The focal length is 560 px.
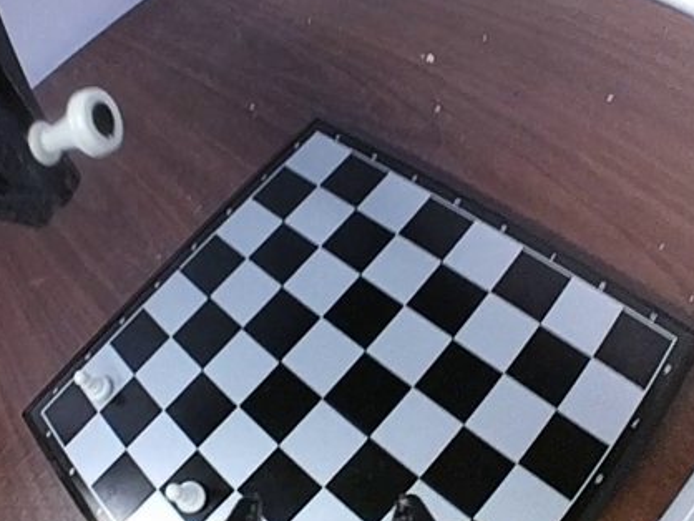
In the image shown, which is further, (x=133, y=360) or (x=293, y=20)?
(x=293, y=20)

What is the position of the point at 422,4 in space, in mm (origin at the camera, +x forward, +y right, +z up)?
(444, 66, 217)

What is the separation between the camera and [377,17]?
0.446 meters

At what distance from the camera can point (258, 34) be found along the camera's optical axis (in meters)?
0.473

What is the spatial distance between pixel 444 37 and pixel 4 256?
15.75 inches

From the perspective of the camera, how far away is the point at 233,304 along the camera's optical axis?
1.036 feet

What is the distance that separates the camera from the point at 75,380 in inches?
12.28

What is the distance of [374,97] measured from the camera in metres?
0.397

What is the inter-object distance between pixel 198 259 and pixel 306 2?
0.282m

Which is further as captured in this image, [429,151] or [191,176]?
[191,176]

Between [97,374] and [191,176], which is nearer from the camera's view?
[97,374]

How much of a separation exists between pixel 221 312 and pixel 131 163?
0.182 m

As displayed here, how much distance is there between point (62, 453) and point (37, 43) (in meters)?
0.468

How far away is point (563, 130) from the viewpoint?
13.59 inches

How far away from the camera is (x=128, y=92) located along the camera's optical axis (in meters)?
0.474

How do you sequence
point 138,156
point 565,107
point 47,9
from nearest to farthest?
point 565,107 < point 138,156 < point 47,9

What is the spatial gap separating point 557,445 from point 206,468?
0.171m

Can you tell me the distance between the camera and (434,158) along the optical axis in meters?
0.357

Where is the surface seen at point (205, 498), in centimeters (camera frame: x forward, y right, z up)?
(25.9, -6.9, -12.0)

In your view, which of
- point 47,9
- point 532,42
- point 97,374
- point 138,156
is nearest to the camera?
point 97,374

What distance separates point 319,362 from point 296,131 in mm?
183

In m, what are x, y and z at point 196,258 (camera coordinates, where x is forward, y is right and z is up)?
(0.339, -0.092, 0.001)

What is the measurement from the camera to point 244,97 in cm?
43.0
